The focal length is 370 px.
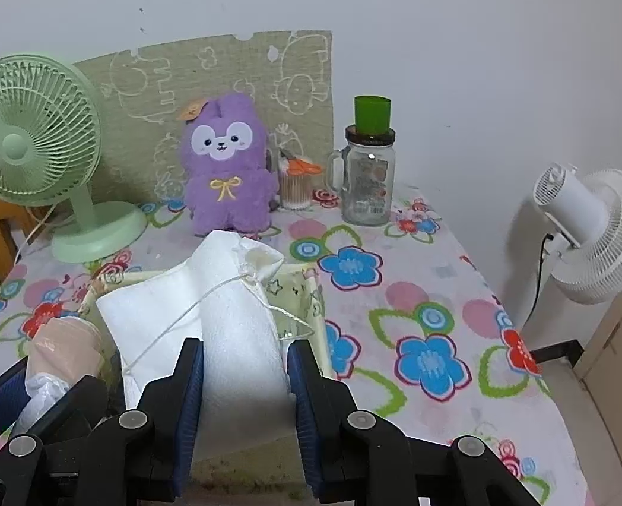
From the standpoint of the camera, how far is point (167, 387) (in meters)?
0.09

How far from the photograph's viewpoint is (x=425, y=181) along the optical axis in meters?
0.68

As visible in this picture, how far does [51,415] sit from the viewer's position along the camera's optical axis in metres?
0.08

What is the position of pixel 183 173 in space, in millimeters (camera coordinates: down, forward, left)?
(-143, 615, 224)

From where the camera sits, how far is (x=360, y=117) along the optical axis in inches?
18.75

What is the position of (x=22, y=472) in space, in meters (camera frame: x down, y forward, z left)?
(0.045, 0.046, 0.056)

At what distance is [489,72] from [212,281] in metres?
0.68

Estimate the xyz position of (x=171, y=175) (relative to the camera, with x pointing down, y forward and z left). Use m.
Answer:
(-0.141, 0.611, 0.246)

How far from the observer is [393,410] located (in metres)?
0.30

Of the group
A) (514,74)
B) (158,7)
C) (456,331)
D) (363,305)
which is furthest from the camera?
(514,74)

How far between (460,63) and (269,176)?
0.41 meters

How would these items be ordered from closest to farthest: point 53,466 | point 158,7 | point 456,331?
point 53,466, point 456,331, point 158,7

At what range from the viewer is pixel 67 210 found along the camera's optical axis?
590 mm

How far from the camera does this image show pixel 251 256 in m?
0.14

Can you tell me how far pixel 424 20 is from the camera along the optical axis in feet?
1.68

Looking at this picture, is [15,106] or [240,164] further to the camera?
[240,164]

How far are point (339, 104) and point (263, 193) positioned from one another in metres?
0.21

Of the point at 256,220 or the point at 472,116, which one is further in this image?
the point at 472,116

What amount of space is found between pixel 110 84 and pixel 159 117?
0.11 meters

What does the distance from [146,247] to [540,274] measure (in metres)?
0.74

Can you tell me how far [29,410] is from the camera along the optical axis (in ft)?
0.30

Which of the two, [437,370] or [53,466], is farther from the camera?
[437,370]

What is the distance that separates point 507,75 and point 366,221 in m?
0.43
